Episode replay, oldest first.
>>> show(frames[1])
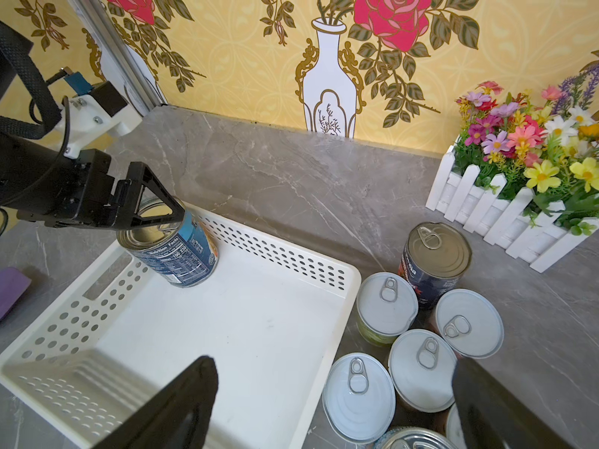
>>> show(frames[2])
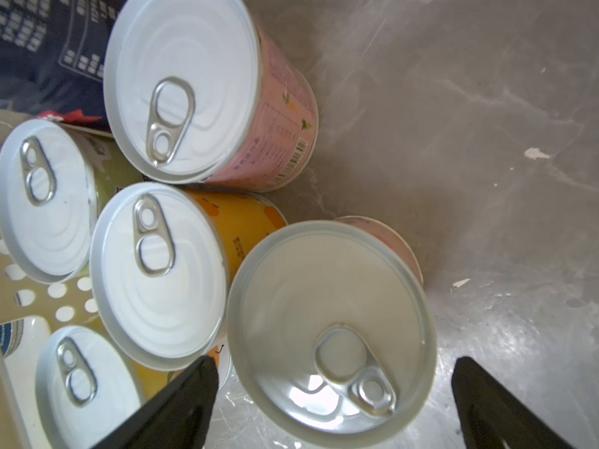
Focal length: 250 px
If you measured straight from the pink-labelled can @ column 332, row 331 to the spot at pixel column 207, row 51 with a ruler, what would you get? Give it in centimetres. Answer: Roughly 10.7 centimeters.
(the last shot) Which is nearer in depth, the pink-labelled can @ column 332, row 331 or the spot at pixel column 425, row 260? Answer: The pink-labelled can @ column 332, row 331 is closest.
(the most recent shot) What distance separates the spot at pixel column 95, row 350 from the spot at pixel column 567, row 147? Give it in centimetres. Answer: My estimate is 23.8 centimeters.
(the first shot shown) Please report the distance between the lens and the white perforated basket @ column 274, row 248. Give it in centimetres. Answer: Somewhere near 36.7 centimeters.
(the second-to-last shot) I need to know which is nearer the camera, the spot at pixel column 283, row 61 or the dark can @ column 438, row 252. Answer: That would be the dark can @ column 438, row 252.
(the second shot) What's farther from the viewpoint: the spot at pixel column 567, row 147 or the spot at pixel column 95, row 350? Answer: The spot at pixel column 95, row 350 is the more distant one.
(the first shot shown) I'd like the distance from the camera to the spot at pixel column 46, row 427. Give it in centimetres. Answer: It's about 34.6 centimeters away.
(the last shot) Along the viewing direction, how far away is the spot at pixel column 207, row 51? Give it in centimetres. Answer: The depth is 10.1 centimeters.
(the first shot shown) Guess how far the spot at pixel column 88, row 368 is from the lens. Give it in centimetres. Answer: Close to 37.6 centimeters.
